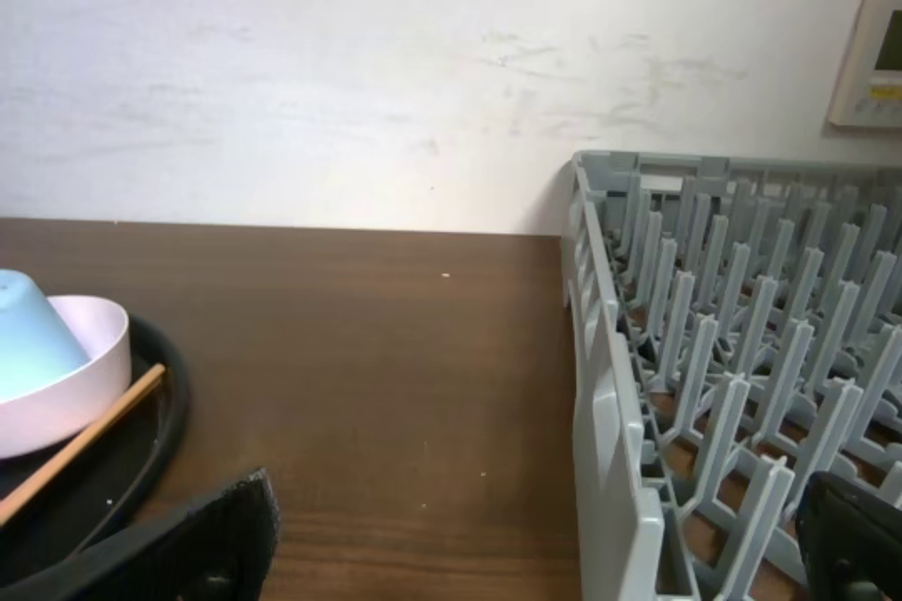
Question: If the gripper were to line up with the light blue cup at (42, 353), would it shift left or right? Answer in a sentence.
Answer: The lateral correction needed for the light blue cup at (42, 353) is to the left.

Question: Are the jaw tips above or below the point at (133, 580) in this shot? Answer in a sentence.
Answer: The jaw tips appear above the point at (133, 580) in the shot.

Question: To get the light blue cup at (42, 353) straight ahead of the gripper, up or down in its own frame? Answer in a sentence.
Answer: In gripper coordinates, the vertical direction toward the light blue cup at (42, 353) is down.

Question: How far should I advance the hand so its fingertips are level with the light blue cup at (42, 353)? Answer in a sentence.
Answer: In the pointing direction, the distance still to close between the jaws and the light blue cup at (42, 353) is 0.190 meters.

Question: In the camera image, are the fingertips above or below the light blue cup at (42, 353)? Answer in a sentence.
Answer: The fingertips appear below the light blue cup at (42, 353) in the camera image.

